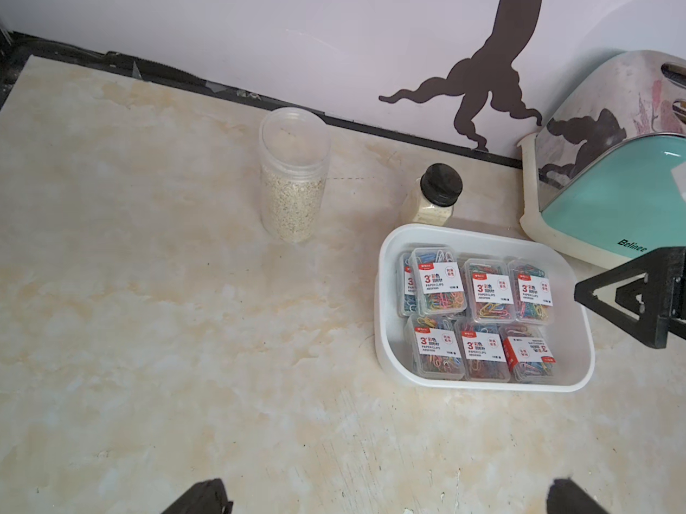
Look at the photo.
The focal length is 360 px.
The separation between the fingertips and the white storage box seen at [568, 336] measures 39.3 cm.
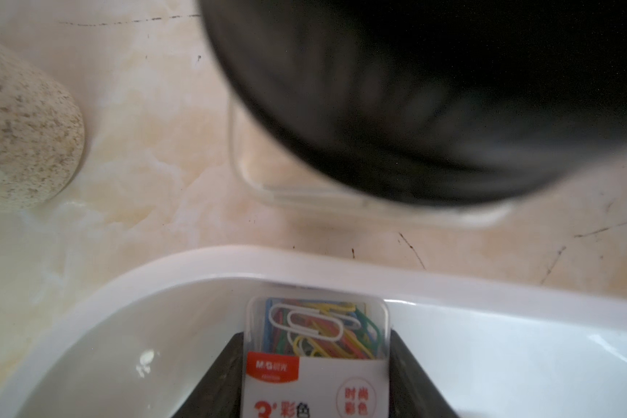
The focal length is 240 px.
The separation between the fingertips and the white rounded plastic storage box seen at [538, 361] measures 9.3 cm.
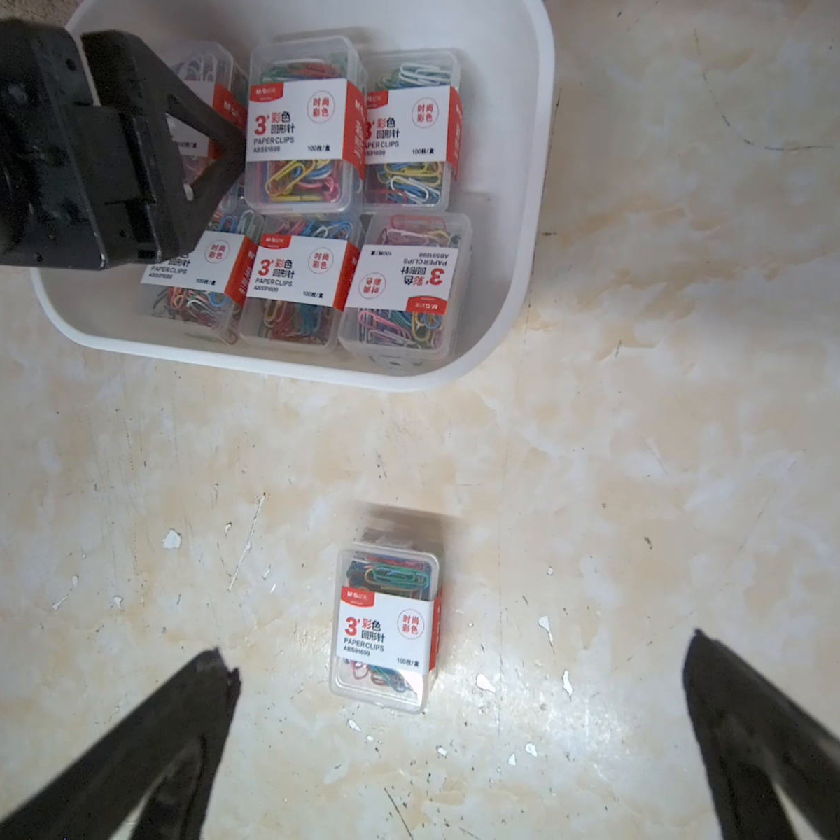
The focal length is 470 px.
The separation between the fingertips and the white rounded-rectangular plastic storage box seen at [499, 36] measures 23.4 cm.
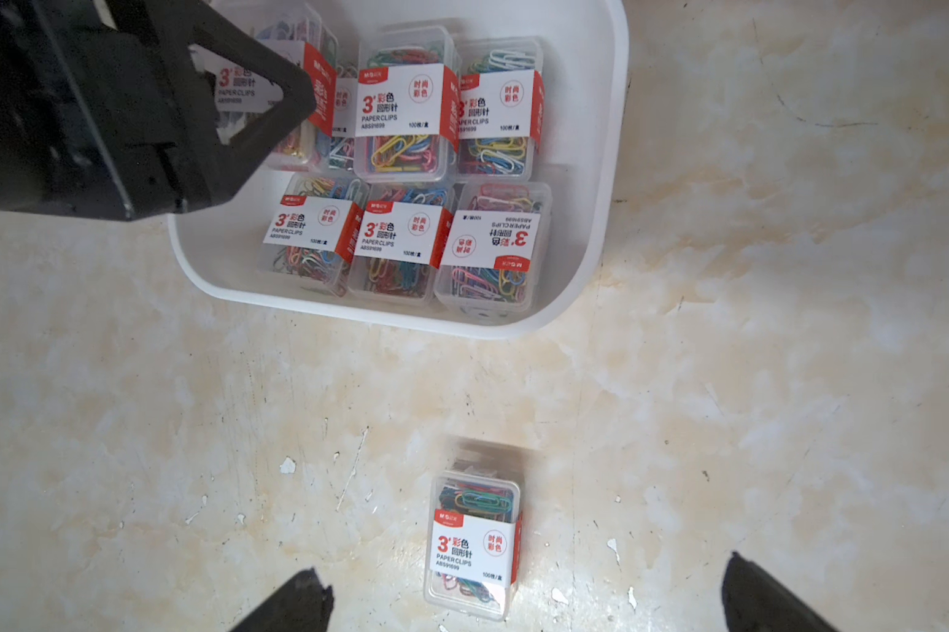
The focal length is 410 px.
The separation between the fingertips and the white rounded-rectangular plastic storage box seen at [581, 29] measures 23.4 cm.
